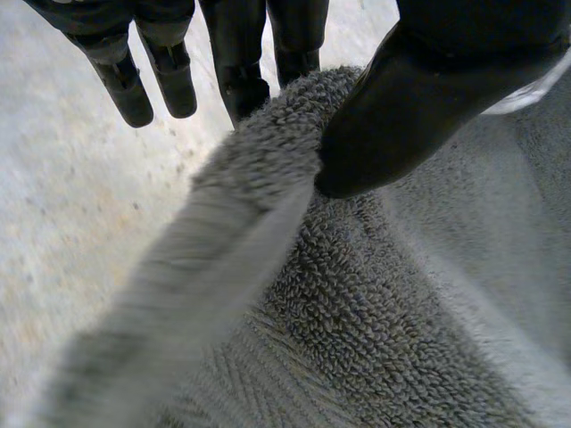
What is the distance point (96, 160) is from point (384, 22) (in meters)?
0.745

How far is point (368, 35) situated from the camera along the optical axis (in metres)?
0.846

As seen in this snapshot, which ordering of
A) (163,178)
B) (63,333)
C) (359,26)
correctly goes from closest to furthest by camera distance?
1. (63,333)
2. (163,178)
3. (359,26)

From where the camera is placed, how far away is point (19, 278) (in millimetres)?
552

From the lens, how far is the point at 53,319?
0.531 metres

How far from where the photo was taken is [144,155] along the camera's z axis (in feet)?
2.166

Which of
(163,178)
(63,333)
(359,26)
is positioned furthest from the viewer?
(359,26)

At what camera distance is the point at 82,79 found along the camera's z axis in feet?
2.355

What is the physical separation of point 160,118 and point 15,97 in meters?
0.289

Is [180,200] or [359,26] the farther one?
[359,26]

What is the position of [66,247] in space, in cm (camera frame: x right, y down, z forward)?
(-36.6, 5.1, 57.8)

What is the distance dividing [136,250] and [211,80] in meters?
0.393

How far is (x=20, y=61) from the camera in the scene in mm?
727

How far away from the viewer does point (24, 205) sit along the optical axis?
60.1 cm

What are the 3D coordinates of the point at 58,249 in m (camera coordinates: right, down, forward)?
(-0.378, 0.054, 0.576)

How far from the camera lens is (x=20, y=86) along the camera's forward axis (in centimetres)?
70.2

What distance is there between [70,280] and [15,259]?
0.100m

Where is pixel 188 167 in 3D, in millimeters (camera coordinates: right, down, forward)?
(-184, -94, 658)

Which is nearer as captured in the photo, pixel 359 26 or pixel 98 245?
pixel 98 245

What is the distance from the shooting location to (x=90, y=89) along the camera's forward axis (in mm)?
708

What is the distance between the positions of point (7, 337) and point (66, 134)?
0.368 m

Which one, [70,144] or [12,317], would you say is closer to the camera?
[12,317]

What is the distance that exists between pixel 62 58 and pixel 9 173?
0.286m
